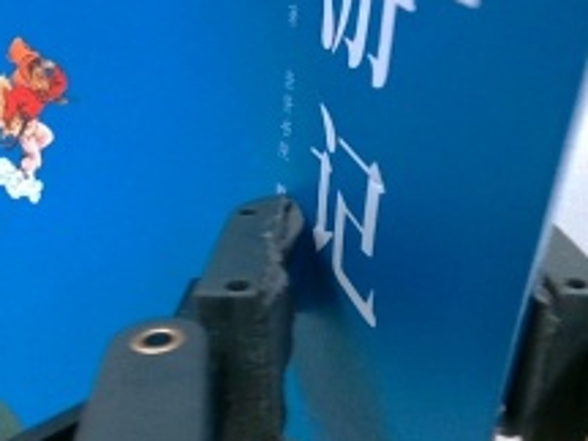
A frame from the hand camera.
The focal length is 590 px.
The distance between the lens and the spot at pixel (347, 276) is 3.9 inches.
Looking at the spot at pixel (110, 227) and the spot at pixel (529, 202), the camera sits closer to the spot at pixel (529, 202).
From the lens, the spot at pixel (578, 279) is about 3.0 inches away.
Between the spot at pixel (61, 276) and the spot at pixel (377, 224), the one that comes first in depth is the spot at pixel (377, 224).
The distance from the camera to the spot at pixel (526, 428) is 3.1 inches.
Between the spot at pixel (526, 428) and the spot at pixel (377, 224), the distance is 1.4 inches.
